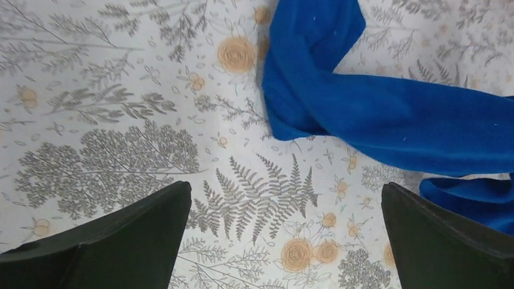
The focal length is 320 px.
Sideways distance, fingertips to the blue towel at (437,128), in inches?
Right by 5.6 in.
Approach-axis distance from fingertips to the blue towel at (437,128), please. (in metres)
0.131 m.
